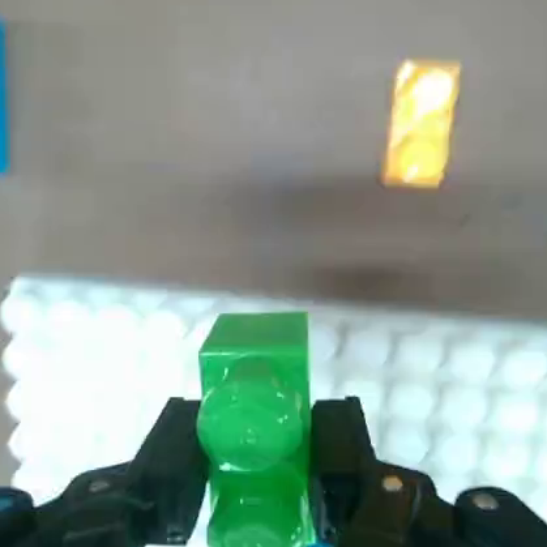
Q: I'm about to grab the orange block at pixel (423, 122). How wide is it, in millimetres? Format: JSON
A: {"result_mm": 33}
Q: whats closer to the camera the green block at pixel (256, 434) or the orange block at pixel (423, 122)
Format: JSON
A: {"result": "green block"}
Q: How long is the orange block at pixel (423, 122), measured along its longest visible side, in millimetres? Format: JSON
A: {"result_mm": 63}
